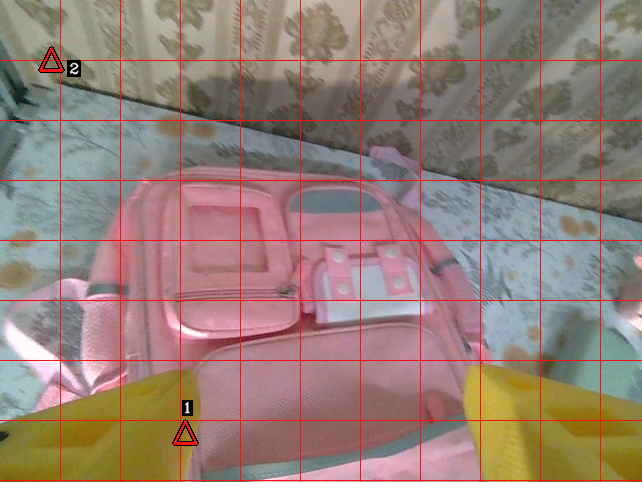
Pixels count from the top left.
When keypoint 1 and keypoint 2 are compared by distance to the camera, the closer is keypoint 1.
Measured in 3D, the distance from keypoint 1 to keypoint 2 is 54.2 cm.
